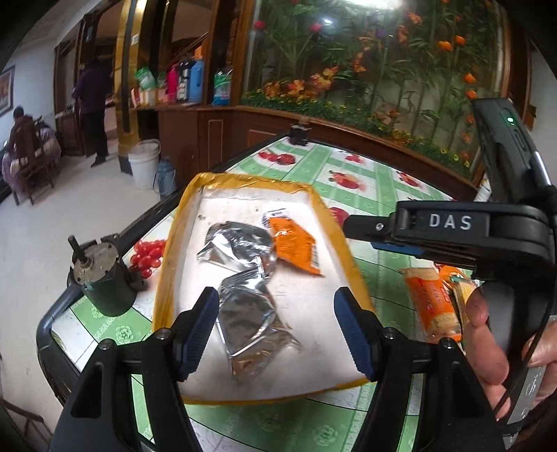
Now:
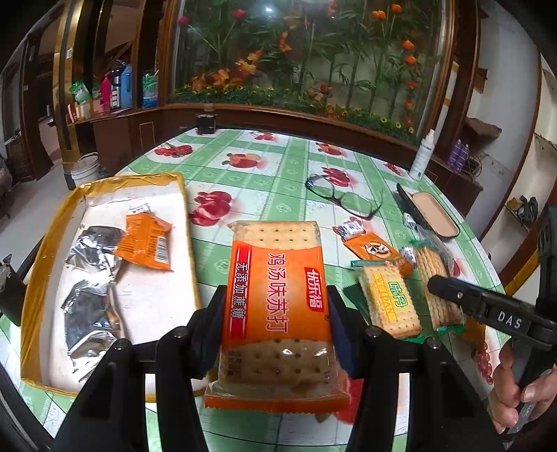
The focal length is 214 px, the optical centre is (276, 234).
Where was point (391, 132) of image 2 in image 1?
[448, 163]
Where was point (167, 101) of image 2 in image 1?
[238, 102]
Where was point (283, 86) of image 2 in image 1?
[355, 106]
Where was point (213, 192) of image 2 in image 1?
[332, 208]
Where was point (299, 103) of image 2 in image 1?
[368, 124]
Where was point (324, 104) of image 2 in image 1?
[392, 129]
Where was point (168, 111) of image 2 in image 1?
[239, 112]
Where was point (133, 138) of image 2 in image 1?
[200, 133]
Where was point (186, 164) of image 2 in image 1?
[295, 174]
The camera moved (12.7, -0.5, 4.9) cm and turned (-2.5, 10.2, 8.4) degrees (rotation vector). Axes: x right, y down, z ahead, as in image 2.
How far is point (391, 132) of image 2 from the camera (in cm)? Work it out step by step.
In image 1: (448, 163)
Lens distortion: too large to triangulate
Estimated depth ≈ 114.2 cm
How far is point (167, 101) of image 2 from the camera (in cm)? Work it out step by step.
In image 1: (238, 102)
Lens distortion: too large to triangulate
Estimated depth ≈ 110.6 cm
